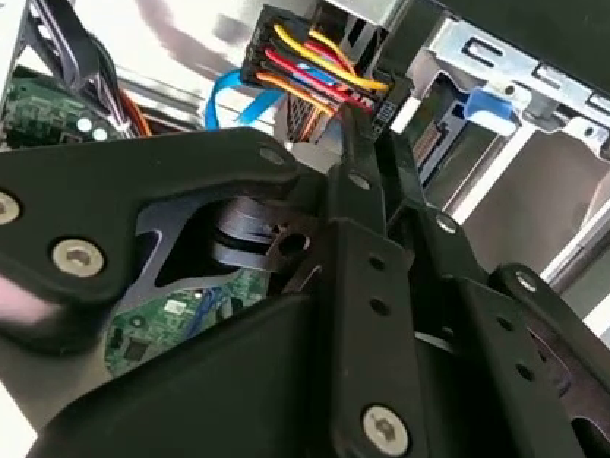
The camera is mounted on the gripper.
Q: When you look at this photo, can you tell me which of the two, point <344, 303> or the black power connector @ <268, 38>, is positioned farther away from the camera that took it?
A: the black power connector @ <268, 38>
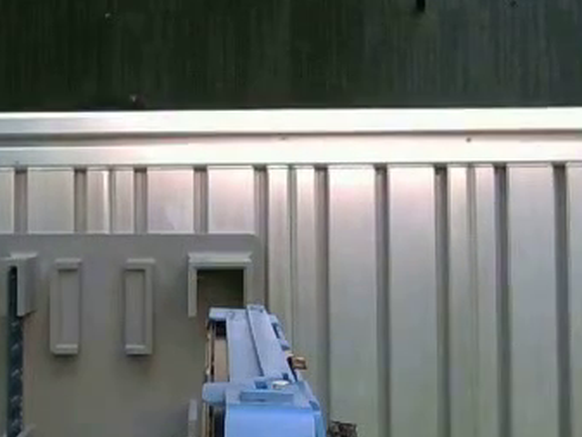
Q: When you look at this photo, can you tell me which of the two, point <391, 284> or the disk @ <266, 424>, is positioned farther away from the camera that took it?
A: point <391, 284>
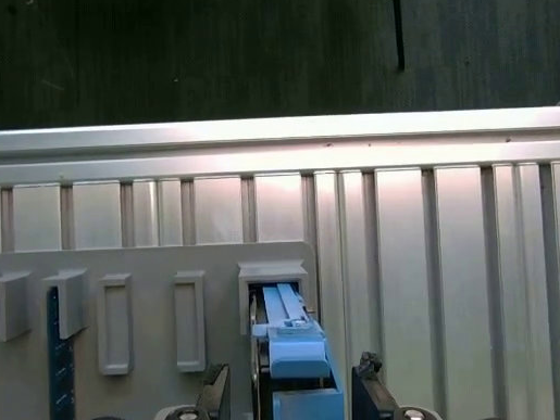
Q: When you look at this photo, can you tell me which of the two, point <56, 360> or point <531, 304>, is positioned farther away from the camera that took it?
A: point <531, 304>
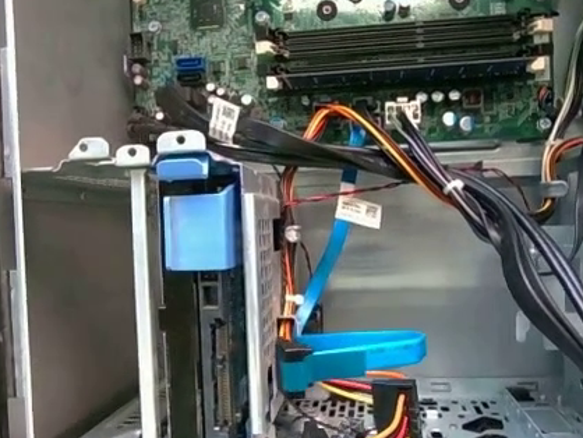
Q: When you look at this photo, can you tell me which of the two, the drive cage @ <144, 315> or point <36, 142>, is positioned farther away from the camera that took it?
A: point <36, 142>
